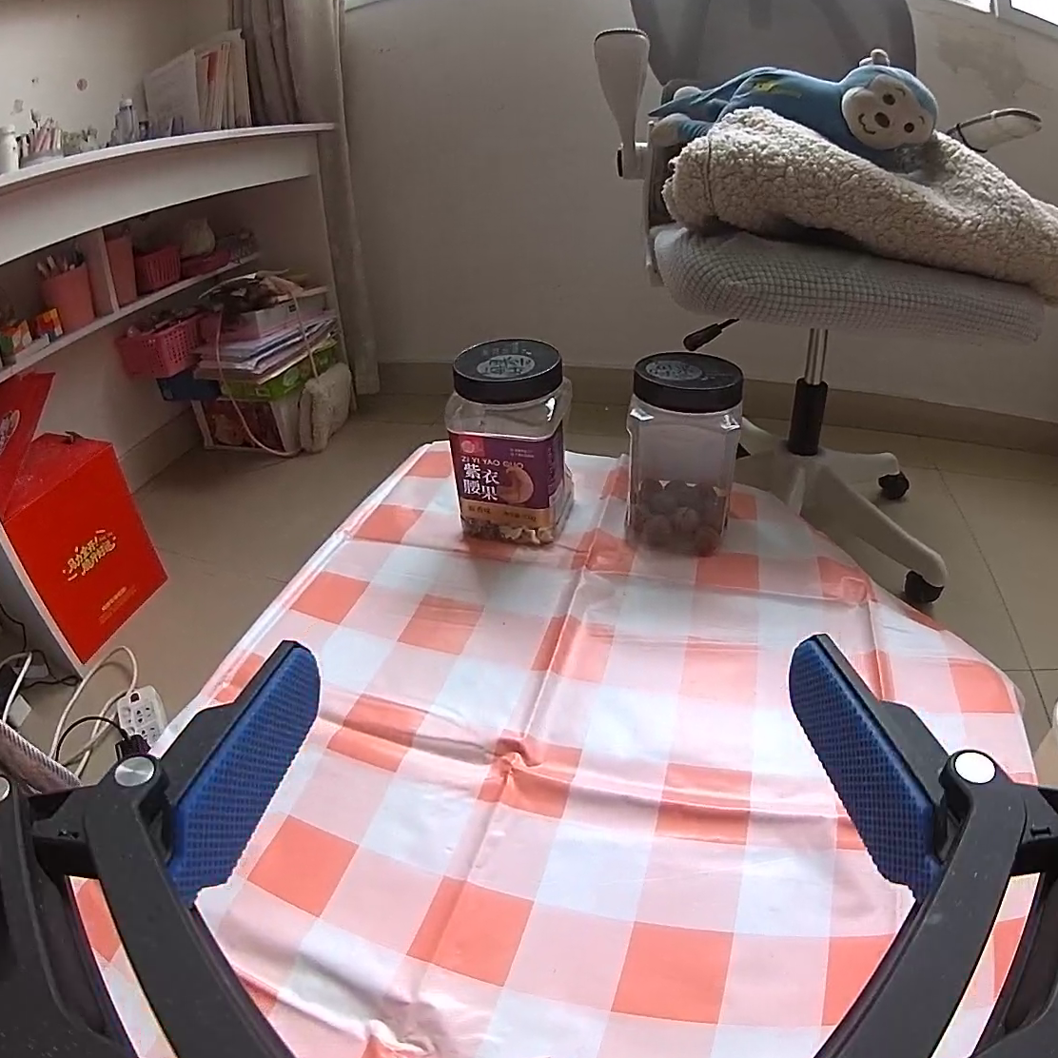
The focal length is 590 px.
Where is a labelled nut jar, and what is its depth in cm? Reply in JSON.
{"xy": [686, 406], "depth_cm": 46.1}
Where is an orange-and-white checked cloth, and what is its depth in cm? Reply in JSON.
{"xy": [554, 822], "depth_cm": 31.3}
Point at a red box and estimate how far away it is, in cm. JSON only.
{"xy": [72, 521], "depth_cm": 70.5}
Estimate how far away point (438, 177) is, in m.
1.23
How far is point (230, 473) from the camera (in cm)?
126.3
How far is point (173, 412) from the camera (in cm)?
132.4
